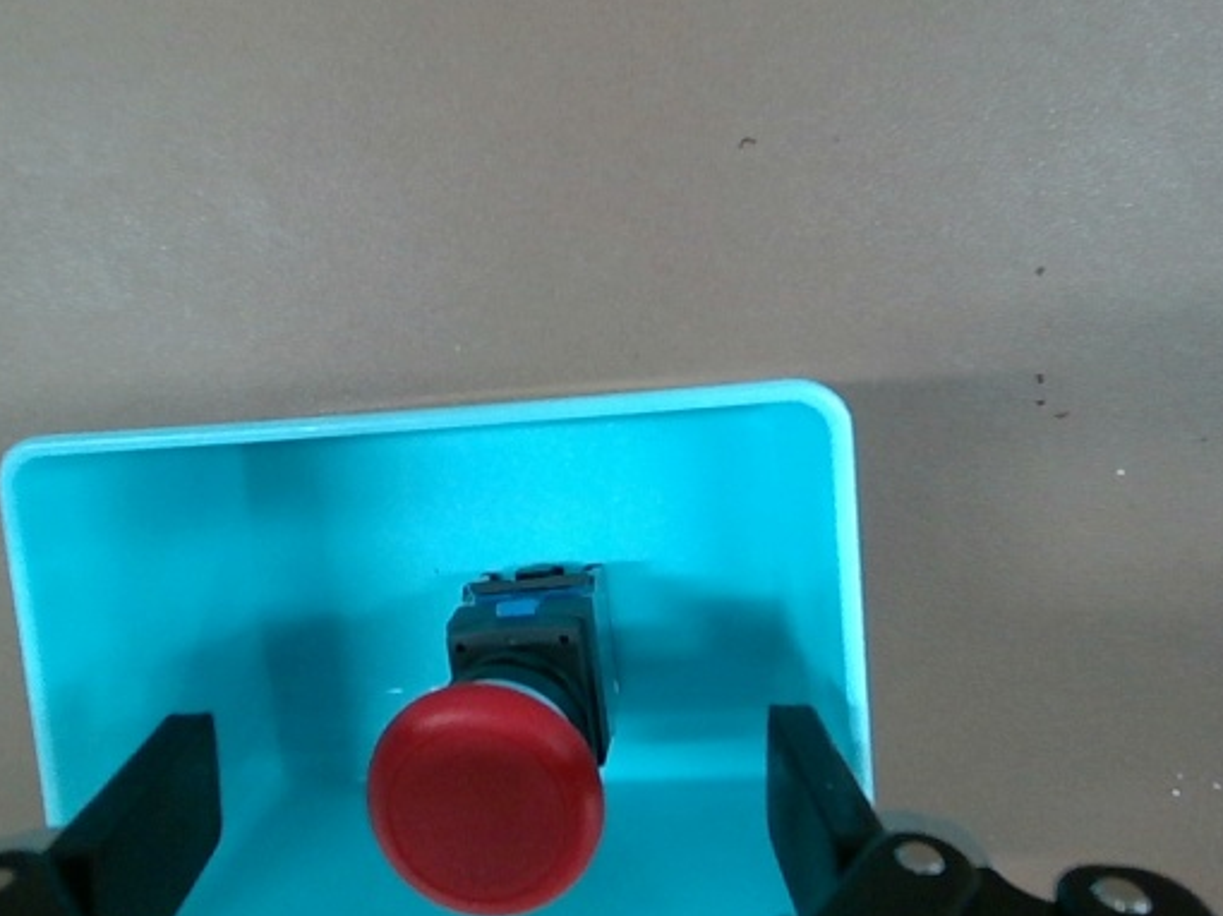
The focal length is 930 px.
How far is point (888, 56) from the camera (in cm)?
19.8
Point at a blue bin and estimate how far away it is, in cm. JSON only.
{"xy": [264, 574], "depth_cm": 22.1}
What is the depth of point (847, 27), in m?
0.199
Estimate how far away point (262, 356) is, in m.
0.224
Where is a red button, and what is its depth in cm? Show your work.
Pixel: (483, 778)
Edge pixels: (368, 799), (603, 799)
Span in the image = 603 - 368 = 235 px
Physical span ≈ 3.6 cm
Distance from the camera = focal length × physical span / span in the image = 930 × 3.6 / 235 = 14.2 cm
